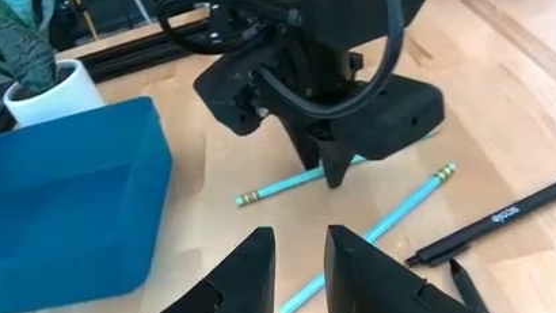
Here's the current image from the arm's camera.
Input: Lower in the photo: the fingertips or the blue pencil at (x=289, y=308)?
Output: the blue pencil at (x=289, y=308)
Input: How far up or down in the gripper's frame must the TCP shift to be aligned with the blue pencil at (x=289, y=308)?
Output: down by 12.9 centimetres
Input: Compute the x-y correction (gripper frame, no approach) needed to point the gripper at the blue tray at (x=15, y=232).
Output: left by 25.4 centimetres / down by 15.0 centimetres
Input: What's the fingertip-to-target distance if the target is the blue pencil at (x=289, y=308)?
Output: 19.3 centimetres
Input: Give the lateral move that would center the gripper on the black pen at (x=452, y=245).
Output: right by 11.4 centimetres
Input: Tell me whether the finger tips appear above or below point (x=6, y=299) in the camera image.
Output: above
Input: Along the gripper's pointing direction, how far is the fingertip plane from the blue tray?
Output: 28.6 centimetres
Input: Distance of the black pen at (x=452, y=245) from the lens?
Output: 28.5 centimetres
